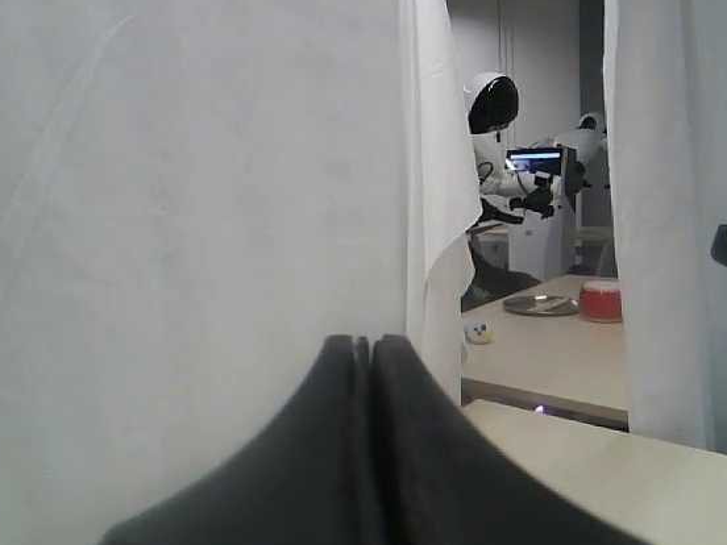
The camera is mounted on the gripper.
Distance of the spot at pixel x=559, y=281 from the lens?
240.1 centimetres.
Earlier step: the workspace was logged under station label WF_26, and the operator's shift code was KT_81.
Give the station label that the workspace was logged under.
WF_26
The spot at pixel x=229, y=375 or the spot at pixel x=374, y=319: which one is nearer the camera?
The spot at pixel x=229, y=375.
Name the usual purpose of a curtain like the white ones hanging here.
Screening off or dividing a space.
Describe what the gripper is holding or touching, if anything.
The gripper doesn't appear to be holding or touching anything.
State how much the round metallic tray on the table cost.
Can't tell from the photo.
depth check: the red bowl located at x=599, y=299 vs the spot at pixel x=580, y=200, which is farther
The spot at pixel x=580, y=200.
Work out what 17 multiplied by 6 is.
17 multiplied by 6 is 102.
